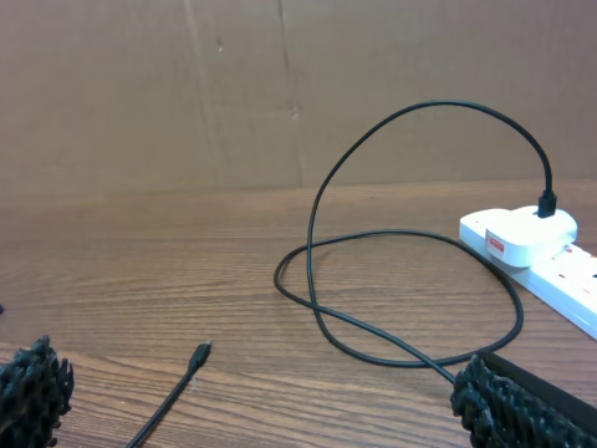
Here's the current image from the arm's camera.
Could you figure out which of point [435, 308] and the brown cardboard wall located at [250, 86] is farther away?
the brown cardboard wall located at [250, 86]
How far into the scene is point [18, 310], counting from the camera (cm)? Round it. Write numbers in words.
forty-four centimetres
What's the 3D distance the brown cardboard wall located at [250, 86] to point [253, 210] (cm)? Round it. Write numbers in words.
nineteen centimetres
